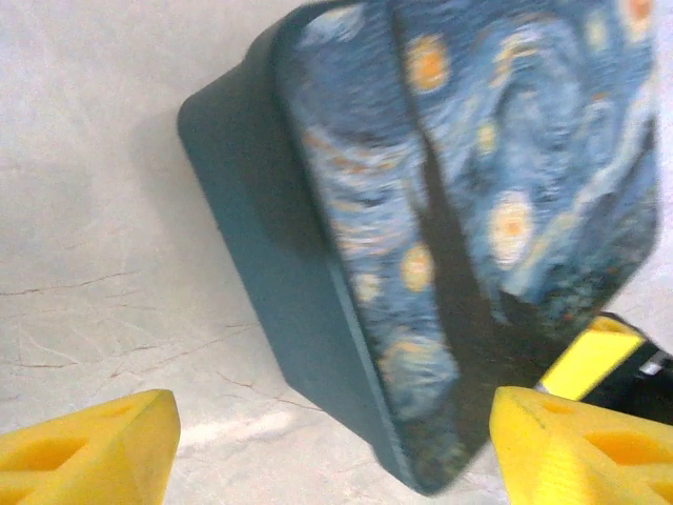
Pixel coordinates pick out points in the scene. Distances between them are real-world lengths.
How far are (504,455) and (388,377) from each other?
29 millimetres

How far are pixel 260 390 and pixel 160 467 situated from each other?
0.08 m

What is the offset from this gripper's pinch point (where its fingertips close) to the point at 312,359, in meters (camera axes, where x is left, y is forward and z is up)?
(0.006, 0.034, 0.003)

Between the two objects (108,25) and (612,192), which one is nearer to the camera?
(108,25)

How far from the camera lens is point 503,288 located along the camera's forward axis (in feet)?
0.40

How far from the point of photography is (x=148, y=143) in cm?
13.0

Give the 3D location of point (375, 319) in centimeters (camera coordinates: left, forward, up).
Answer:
(-1.0, 9.3, -1.5)

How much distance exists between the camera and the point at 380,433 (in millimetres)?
107

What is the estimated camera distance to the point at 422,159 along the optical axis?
0.315 feet

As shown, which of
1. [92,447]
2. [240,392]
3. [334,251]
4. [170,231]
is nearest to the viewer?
[92,447]

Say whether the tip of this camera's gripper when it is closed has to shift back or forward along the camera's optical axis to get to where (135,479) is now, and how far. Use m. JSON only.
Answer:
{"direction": "back", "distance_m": 0.018}

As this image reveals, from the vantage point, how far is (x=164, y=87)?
0.13m

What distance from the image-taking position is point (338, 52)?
7.9cm

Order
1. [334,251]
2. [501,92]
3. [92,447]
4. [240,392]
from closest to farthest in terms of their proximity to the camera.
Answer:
[92,447], [334,251], [501,92], [240,392]

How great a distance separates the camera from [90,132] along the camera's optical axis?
0.12m

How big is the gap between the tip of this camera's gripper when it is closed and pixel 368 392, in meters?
0.01

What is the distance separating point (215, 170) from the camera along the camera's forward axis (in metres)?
0.12

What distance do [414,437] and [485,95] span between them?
0.09 meters

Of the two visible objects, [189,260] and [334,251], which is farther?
[189,260]

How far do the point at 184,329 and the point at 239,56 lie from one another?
98 millimetres

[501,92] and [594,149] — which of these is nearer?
[501,92]

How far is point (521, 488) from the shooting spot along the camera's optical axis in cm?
8.1

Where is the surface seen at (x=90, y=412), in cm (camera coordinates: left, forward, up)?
(4.5, 7.7, -3.0)

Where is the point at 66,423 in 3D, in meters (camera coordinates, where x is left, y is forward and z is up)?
(0.047, 0.073, -0.030)

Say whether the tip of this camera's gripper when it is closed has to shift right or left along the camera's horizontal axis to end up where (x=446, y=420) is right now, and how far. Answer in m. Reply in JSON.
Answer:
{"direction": "right", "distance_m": 0.031}

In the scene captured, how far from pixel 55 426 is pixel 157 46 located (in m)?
0.11

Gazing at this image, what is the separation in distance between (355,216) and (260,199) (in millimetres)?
28
